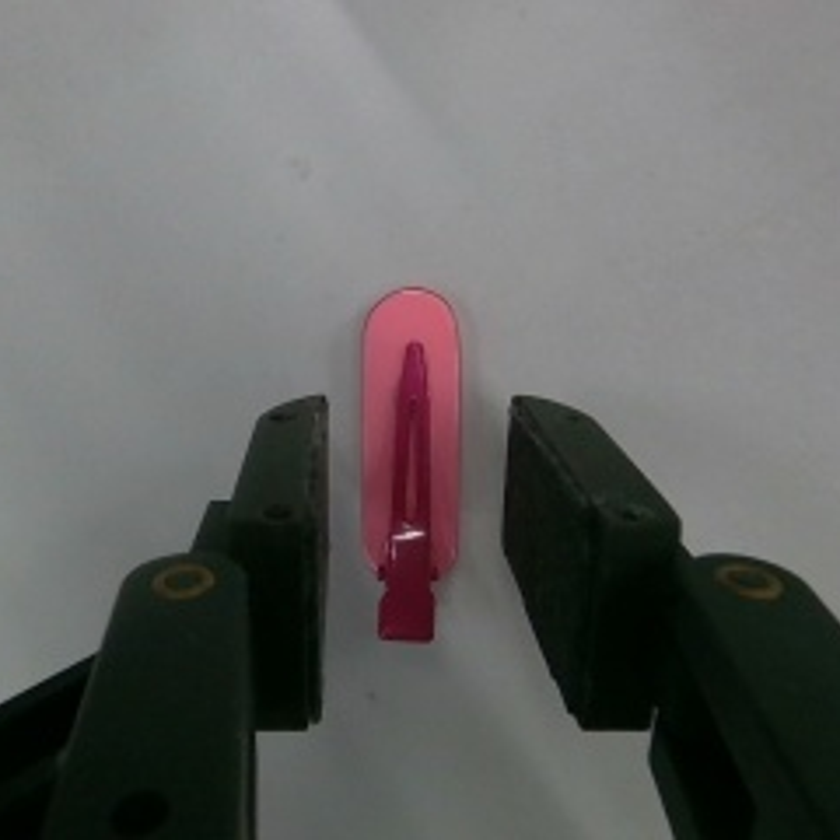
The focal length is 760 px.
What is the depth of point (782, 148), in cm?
11.4
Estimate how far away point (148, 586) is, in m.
0.07
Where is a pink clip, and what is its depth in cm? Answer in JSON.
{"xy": [407, 400], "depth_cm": 11.6}
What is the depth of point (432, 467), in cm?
11.7
